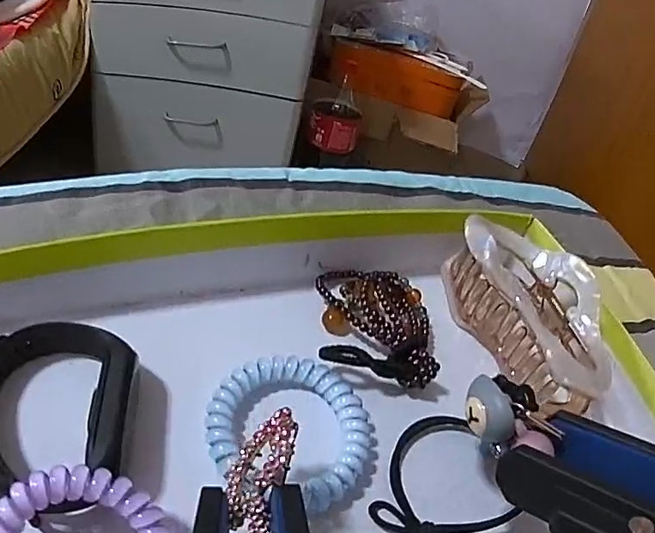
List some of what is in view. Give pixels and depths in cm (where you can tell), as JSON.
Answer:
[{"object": "pink jewelled hair clip", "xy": [260, 475], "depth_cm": 12.5}, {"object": "blue coil tie", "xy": [354, 437]}]

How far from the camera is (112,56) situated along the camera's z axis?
827mm

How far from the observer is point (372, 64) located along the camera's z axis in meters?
1.060

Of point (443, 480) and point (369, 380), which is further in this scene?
point (369, 380)

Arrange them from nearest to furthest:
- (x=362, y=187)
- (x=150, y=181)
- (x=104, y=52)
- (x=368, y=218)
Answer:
(x=368, y=218) < (x=150, y=181) < (x=362, y=187) < (x=104, y=52)

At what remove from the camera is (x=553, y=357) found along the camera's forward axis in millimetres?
177

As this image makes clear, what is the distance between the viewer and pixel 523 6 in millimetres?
1152

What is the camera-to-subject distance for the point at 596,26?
1.053 metres

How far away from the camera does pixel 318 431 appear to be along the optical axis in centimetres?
16.6

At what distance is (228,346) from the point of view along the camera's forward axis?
0.182 m

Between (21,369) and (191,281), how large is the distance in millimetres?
69

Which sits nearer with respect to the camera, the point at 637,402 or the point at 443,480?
the point at 443,480

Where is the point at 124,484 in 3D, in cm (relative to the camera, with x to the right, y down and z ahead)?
(-4.9, 5.2, 11.3)

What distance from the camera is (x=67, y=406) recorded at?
0.148 m

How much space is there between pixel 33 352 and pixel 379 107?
102.0cm

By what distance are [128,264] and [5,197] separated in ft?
0.323

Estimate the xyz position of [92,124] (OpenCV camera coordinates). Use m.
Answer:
(-0.436, -0.289, 0.921)

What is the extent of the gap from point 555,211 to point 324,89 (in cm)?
79.1
